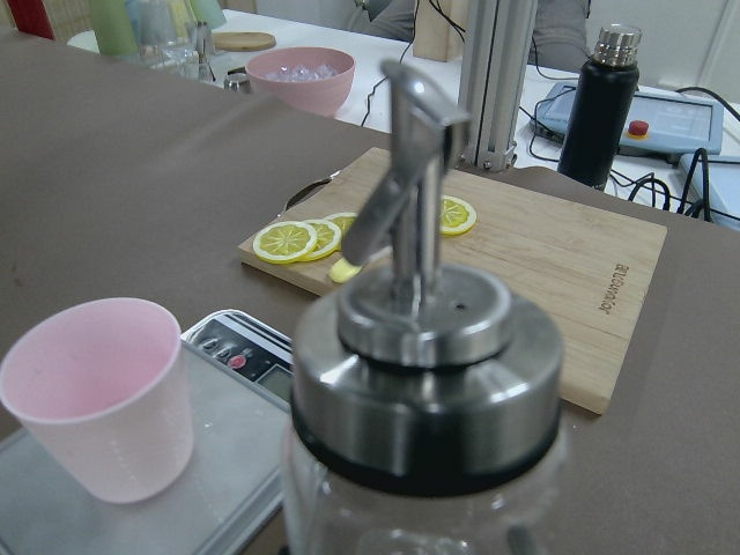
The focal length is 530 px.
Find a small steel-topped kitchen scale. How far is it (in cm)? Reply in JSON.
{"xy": [224, 496], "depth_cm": 27.8}
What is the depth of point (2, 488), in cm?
28.0
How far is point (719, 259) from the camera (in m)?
0.491
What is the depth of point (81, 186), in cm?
60.6
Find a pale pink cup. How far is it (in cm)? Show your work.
Location: (94, 380)
Edge pixels: (81, 305), (109, 500)
Size in pixels = sqrt((109 - 81)^2 + (500 - 305)^2) = 197 px
Physical size: about 9.7 cm
Depth = focal length * physical size / size in pixels = 530 * 9.7 / 197 = 26.1 cm
